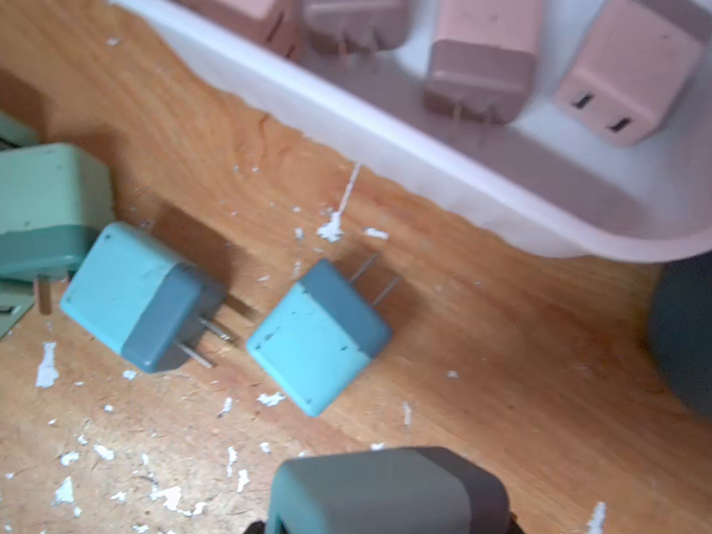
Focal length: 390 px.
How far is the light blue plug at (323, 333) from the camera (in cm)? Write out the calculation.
Actual span: about 4.4 cm
Opposite edges: (277, 381), (360, 296)
Span in the image = sqrt((360 - 277)^2 + (381 - 296)^2) = 119 px
Depth = focal length * actual span / span in the image = 390 * 4.4 / 119 = 14.4 cm
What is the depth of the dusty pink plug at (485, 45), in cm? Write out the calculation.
Actual span: about 4.0 cm
Opposite edges: (435, 37), (540, 55)
Span in the image = sqrt((540 - 435)^2 + (55 - 37)^2) = 107 px
Depth = focal length * actual span / span in the image = 390 * 4.0 / 107 = 14.6 cm
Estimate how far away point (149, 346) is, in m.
0.149
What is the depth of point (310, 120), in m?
0.147
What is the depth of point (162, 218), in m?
0.177
